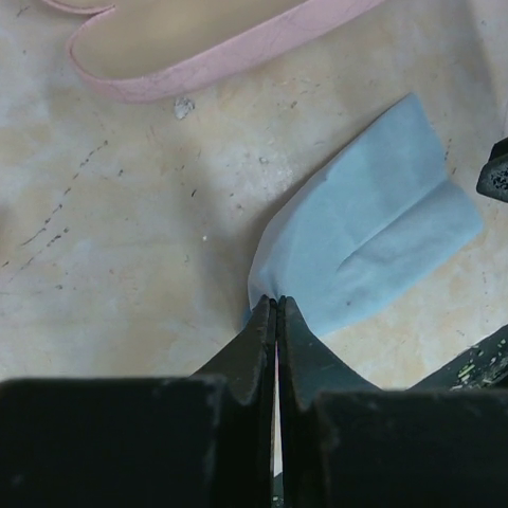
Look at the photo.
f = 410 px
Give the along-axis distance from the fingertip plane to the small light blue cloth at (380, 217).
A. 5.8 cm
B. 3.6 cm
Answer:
A
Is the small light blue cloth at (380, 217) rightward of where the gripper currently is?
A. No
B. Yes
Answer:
B
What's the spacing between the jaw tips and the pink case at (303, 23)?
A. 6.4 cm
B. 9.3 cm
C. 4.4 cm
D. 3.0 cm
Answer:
B
